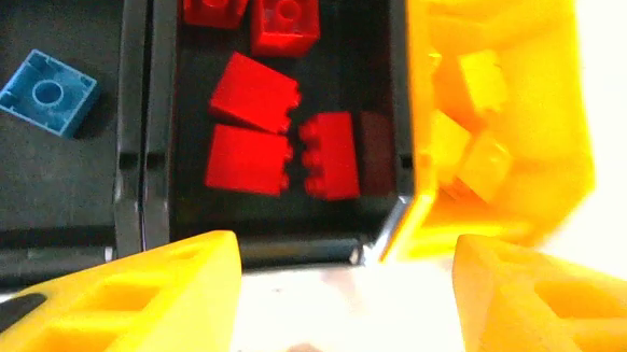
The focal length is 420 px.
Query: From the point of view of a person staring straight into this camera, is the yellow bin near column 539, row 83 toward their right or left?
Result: left
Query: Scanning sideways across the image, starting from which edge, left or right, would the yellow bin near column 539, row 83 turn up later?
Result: left
